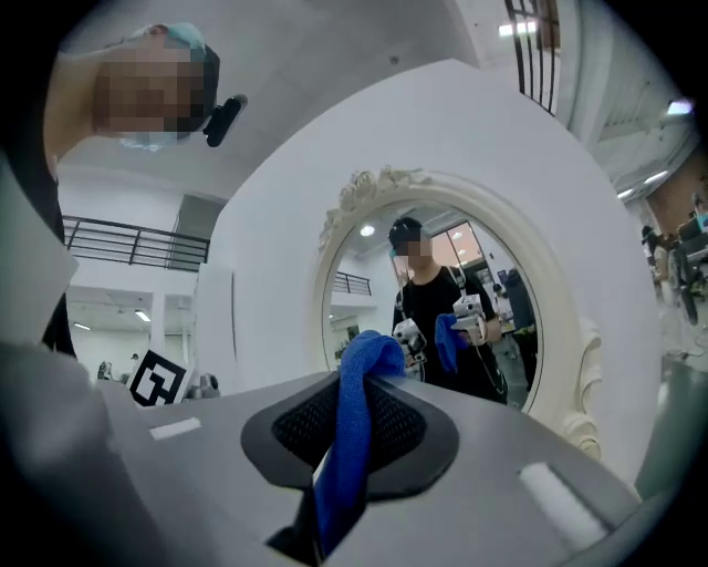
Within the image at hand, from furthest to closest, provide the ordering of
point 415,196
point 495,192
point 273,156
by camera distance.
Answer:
point 273,156
point 415,196
point 495,192

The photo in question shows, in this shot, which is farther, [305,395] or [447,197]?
[447,197]

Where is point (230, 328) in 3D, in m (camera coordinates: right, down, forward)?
(-0.871, 0.297, 1.019)

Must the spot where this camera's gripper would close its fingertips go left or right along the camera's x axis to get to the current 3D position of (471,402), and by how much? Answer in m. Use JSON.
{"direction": "right", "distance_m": 0.058}

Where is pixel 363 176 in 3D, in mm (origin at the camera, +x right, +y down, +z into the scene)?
(22, -236, 321)

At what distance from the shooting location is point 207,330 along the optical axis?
896 millimetres

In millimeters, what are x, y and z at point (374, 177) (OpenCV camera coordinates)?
(45, -229, 315)

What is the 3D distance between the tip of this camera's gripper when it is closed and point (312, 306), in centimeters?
33.2

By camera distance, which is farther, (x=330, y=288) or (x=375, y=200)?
(x=330, y=288)

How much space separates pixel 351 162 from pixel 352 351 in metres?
0.520

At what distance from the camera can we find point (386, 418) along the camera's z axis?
0.073 metres

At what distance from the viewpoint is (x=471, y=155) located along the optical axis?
228 millimetres

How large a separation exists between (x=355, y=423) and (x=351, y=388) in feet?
0.066

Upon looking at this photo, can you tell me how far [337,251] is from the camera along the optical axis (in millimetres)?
423

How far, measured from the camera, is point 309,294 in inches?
16.93

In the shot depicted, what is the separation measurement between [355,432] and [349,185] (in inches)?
16.26

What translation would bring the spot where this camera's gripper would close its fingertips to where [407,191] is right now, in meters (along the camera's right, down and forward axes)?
(0.112, -0.237, 0.182)

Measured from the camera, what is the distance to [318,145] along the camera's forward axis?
57.8cm

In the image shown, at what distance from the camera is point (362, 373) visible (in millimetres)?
97

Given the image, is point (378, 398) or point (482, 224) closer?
point (378, 398)

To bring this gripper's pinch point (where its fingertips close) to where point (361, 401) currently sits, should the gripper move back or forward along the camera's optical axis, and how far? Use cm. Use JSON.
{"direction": "back", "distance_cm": 2.2}

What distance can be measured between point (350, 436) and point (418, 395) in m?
0.044

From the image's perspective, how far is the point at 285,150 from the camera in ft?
2.710

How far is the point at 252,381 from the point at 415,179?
110.7 cm

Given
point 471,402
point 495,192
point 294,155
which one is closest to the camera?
point 471,402

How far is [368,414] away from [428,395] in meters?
0.037

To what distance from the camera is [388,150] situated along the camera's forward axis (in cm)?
35.4
